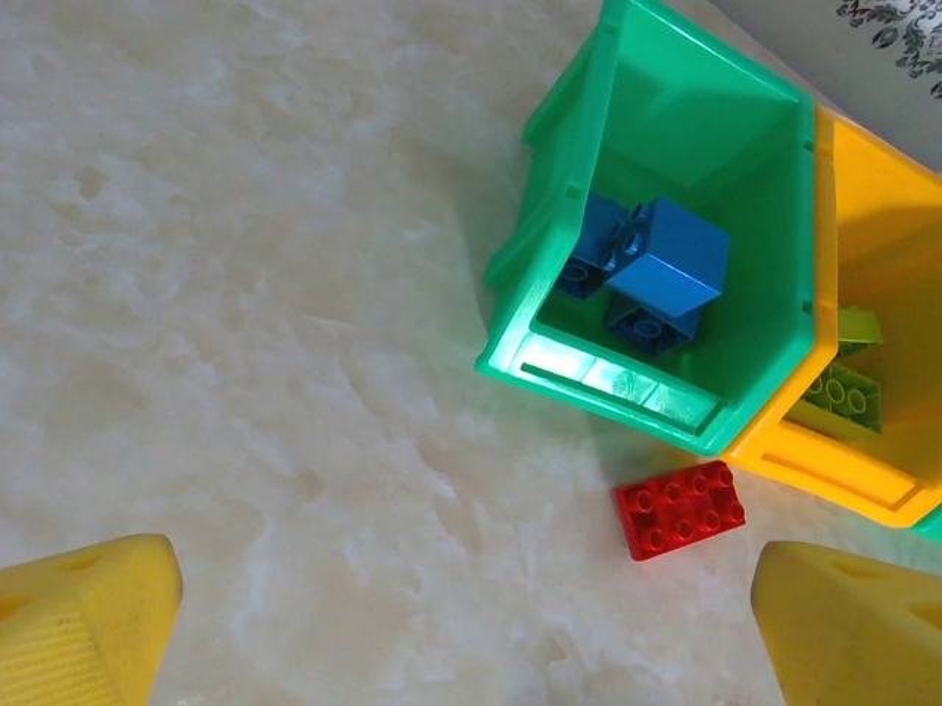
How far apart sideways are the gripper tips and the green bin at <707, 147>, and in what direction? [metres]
right 0.128 m
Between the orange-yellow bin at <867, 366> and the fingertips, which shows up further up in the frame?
the orange-yellow bin at <867, 366>
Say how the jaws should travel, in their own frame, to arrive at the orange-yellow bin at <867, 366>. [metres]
right 0.234 m, then down 0.079 m, then forward 0.230 m
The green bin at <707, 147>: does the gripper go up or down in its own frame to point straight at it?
up
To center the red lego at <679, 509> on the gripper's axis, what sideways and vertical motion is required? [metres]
right 0.095 m, then down 0.102 m
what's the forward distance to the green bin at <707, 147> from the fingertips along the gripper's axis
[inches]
10.0 in
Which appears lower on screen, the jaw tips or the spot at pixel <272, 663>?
the spot at pixel <272, 663>
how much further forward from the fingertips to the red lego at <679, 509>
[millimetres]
133 mm
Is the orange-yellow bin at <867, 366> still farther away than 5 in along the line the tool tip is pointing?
yes
